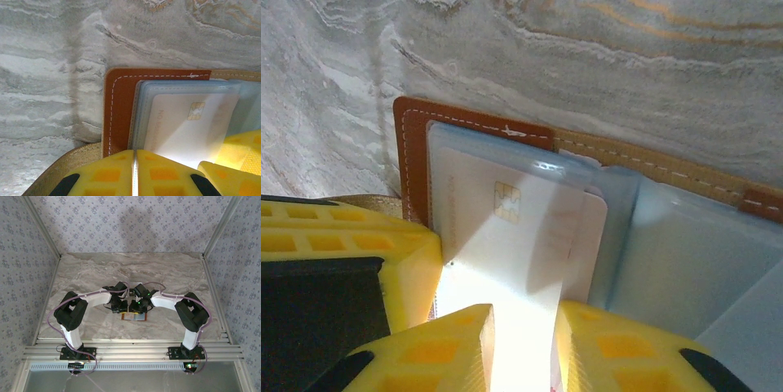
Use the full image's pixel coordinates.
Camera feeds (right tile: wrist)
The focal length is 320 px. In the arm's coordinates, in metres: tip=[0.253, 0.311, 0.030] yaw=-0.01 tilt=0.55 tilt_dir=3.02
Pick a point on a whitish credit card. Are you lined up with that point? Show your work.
Whitish credit card: pixel (506, 236)
Where the gripper would land: (534, 307)
Error right in the image ≈ -0.009 m
Error up in the image ≈ 0.022 m
Image right, in the arm's axes = (cos(yaw), sin(yaw)) = (cos(-0.01), sin(-0.01)) = (1.000, -0.010)
Image up, in the arm's axes = (-sin(yaw), cos(yaw)) = (0.010, 1.000)
Move = error right × image right + error up × image up = -0.009 × (1.000, -0.010) + 0.022 × (0.010, 1.000) = (-0.009, 0.022) m
Goal = tip + move = (0.253, 0.311) + (-0.009, 0.022) = (0.244, 0.333) m
Length of the move = √((-0.009)² + 0.022²) = 0.024 m
Lined up (within 0.02 m)? 0.024 ≥ 0.02, so no
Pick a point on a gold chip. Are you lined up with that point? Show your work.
Gold chip: pixel (507, 200)
Where the gripper would land: (534, 307)
Error right in the image ≈ -0.008 m
Error up in the image ≈ 0.034 m
Image right, in the arm's axes = (cos(yaw), sin(yaw)) = (cos(-0.01), sin(-0.01)) = (1.000, -0.010)
Image up, in the arm's axes = (-sin(yaw), cos(yaw)) = (0.010, 1.000)
Move = error right × image right + error up × image up = -0.008 × (1.000, -0.010) + 0.034 × (0.010, 1.000) = (-0.008, 0.034) m
Goal = tip + move = (0.253, 0.311) + (-0.008, 0.034) = (0.245, 0.345) m
Length of the move = √((-0.008)² + 0.034²) = 0.035 m
Lined up (within 0.02 m)? 0.035 ≥ 0.02, so no
